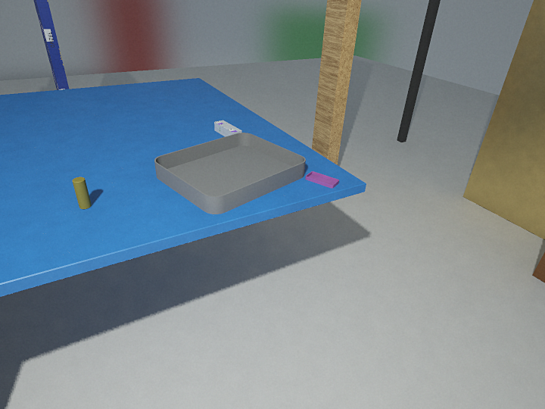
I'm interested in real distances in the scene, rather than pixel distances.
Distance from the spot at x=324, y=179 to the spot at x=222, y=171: 11.6 inches
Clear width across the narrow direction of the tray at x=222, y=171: 11.1 inches
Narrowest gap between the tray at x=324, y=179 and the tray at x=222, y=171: 0.4 inches
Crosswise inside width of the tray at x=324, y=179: 1.5 inches
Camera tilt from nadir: 58°
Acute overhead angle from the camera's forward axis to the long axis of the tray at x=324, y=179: 57°
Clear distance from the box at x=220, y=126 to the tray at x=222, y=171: 1.9 inches
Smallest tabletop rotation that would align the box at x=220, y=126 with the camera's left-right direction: 52°
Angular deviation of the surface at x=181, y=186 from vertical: 0°
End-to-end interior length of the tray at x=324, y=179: 3.4 inches
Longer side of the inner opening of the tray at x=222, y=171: 13.3 inches
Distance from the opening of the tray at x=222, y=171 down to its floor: 1.8 inches
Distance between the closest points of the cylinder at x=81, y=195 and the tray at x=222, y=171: 7.4 inches
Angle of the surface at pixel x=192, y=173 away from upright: 90°
